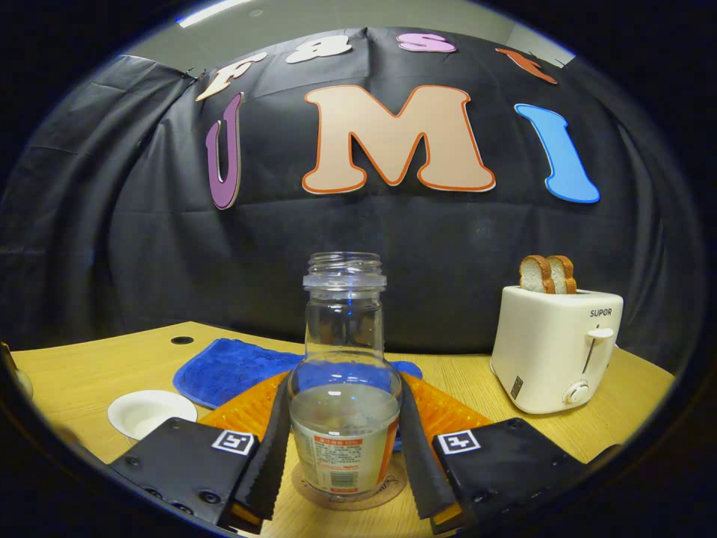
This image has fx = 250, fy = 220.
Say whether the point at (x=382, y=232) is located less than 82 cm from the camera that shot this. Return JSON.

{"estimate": true}

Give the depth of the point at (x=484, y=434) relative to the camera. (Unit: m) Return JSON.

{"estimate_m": 0.060}

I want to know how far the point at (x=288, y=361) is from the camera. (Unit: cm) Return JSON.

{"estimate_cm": 33.9}

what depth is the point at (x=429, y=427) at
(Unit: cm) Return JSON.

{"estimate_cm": 8.0}

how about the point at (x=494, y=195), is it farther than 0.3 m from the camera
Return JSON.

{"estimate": true}

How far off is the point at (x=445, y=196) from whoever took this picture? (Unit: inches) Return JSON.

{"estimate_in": 15.8}

